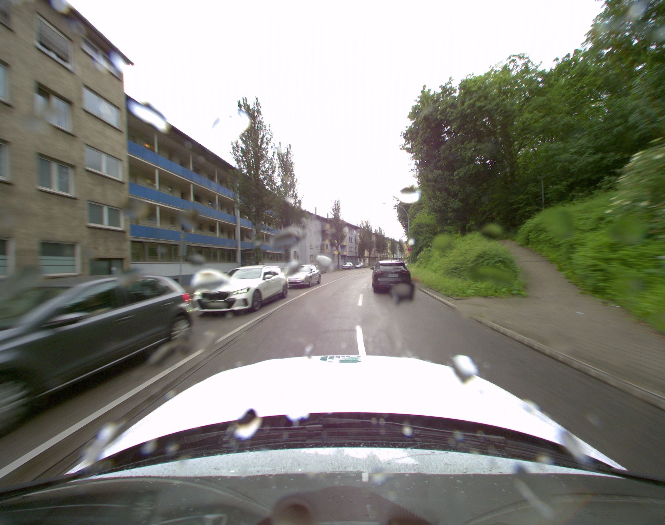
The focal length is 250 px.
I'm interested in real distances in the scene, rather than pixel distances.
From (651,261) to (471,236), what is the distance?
12.2 metres

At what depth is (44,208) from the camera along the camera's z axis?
1007 centimetres

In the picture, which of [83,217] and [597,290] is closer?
[597,290]

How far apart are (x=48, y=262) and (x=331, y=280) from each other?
661 inches

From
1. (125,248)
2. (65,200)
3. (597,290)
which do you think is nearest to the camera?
(597,290)

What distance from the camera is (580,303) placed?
712 centimetres

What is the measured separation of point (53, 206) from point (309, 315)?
12049mm

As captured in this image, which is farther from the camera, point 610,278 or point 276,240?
point 276,240

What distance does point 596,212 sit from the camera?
35.4 feet

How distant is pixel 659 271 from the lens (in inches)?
221

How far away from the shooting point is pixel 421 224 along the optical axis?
37004 millimetres

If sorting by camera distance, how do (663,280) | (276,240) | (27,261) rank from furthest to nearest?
(276,240) → (27,261) → (663,280)

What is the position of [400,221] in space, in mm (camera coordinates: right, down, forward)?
(16234, -9932, 63425)

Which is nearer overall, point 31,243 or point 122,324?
point 122,324

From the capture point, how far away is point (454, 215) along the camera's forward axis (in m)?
22.0

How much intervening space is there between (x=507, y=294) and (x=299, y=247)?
4366 centimetres

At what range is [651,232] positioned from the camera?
628 centimetres

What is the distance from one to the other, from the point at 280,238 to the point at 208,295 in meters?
36.0

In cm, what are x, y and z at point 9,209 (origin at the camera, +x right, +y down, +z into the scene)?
(-1191, -185, 903)

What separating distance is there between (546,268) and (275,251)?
3300cm

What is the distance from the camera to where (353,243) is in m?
75.4

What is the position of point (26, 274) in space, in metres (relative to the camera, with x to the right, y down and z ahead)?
(-11.81, 0.49, 9.47)

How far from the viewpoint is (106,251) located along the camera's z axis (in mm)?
12669
